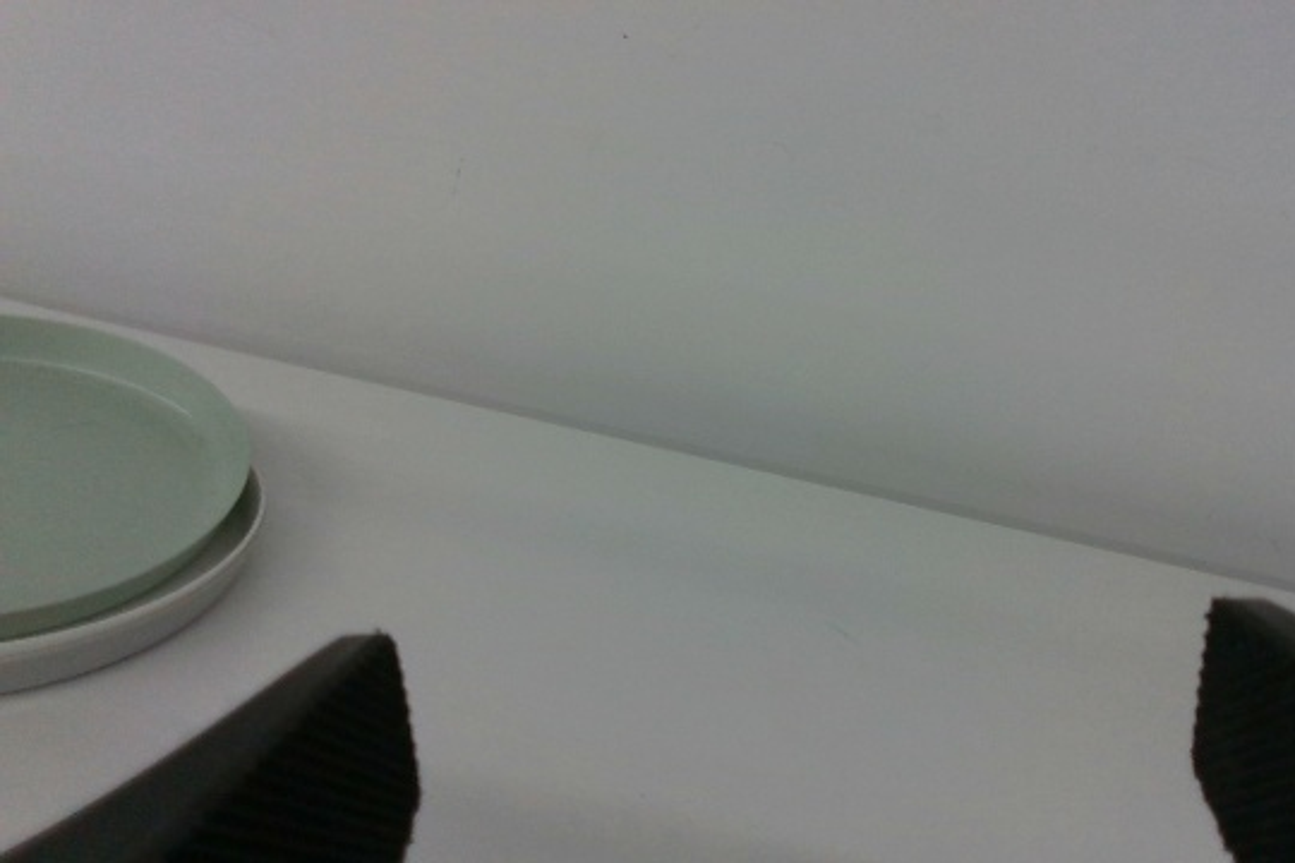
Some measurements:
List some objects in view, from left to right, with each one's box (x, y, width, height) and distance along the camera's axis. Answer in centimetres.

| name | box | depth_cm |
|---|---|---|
| light green plate | [0, 316, 249, 324] | 45.2 |
| white plate | [0, 470, 266, 223] | 35.7 |

